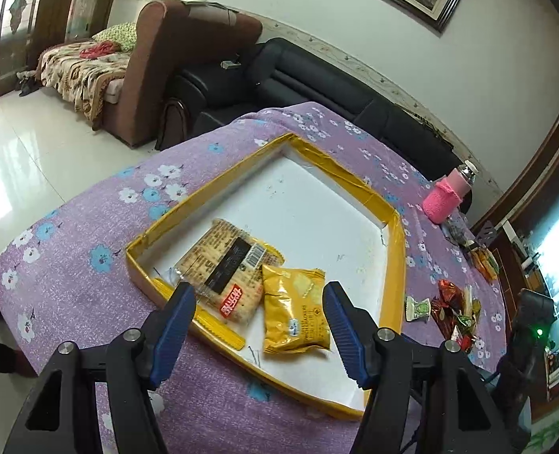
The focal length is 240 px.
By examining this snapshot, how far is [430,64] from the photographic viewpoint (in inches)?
46.61

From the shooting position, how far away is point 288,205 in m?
0.308

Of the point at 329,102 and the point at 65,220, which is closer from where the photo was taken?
the point at 65,220

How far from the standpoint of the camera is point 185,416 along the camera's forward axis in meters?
0.114

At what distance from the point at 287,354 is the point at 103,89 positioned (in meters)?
1.614

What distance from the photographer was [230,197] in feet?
0.873

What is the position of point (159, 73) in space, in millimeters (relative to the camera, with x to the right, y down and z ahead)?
(-614, -812, 984)

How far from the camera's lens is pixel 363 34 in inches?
49.08

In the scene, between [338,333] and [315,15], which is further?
[315,15]

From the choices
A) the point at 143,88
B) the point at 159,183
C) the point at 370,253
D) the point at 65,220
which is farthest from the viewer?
the point at 143,88

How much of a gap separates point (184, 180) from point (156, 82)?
1196mm

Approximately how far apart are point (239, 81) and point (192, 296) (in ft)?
5.029

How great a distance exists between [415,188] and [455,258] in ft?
0.784

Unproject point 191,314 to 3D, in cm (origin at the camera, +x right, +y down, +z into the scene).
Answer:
(-4.0, 4.0, 10.1)

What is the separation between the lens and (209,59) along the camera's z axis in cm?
119.0

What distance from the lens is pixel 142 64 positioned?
2.875 ft

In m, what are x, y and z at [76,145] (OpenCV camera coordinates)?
(-1.243, -0.507, 1.064)

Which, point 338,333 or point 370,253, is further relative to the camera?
point 370,253

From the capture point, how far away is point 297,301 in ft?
0.601

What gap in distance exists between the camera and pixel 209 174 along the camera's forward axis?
271 mm

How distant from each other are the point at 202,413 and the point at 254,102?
1610mm

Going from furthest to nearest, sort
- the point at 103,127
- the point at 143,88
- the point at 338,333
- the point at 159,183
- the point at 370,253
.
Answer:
1. the point at 103,127
2. the point at 143,88
3. the point at 370,253
4. the point at 159,183
5. the point at 338,333

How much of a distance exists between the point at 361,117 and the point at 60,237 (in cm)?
157.8
